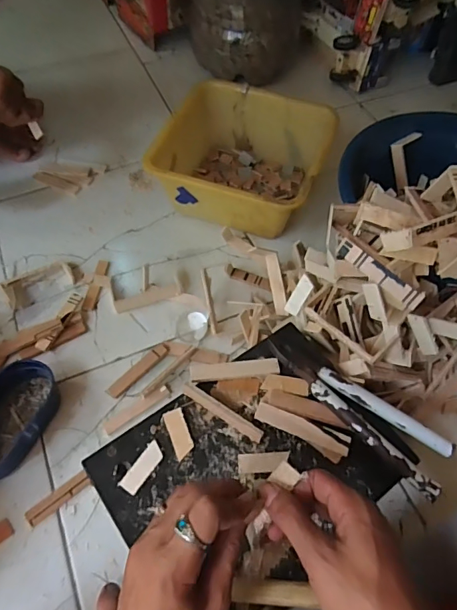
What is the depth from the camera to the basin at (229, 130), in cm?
80.3
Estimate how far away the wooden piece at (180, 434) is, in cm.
47.3
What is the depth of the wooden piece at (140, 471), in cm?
45.4
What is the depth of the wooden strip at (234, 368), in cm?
51.5
